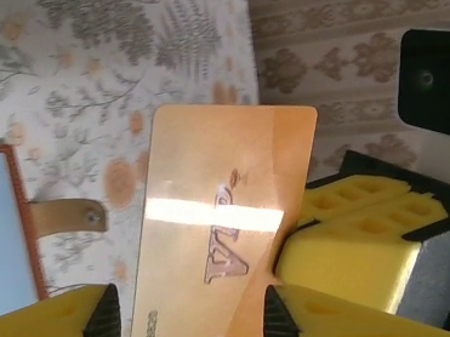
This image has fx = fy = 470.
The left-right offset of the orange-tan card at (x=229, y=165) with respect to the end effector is 10 millimetres right.
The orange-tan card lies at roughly 124 millimetres from the camera.
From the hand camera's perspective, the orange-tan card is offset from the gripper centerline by 10 millimetres up.
